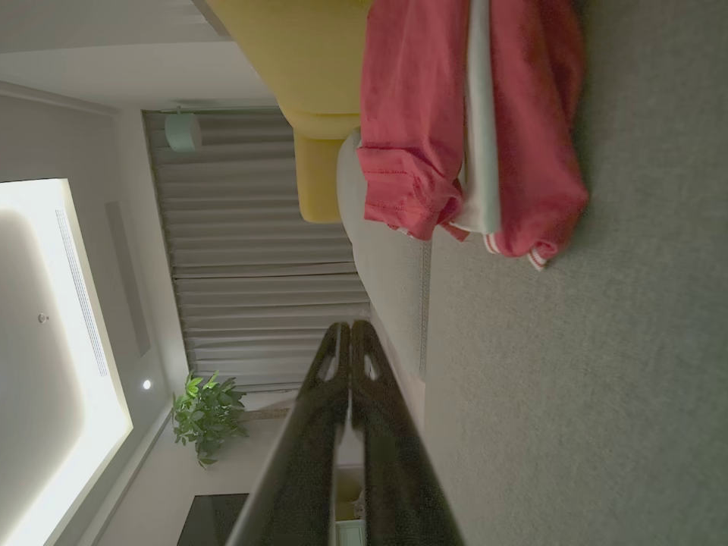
Q1. At what distance from the camera does pixel (233, 129) appear? Reply in plain English.
A1. From where the picture was taken, pixel (233, 129) is about 3.44 m away.

Q2. which is nearer, pixel (307, 346) or pixel (477, 500)
Reply in plain English.
A2. Comparing pixel (307, 346) with pixel (477, 500), the nearer to the camera is pixel (477, 500).

Q3. I need the actual distance from pixel (161, 222) to pixel (307, 346), not the on-screen one. Reply in plain English.
A3. The actual distance between pixel (161, 222) and pixel (307, 346) is close to 1.90 m.

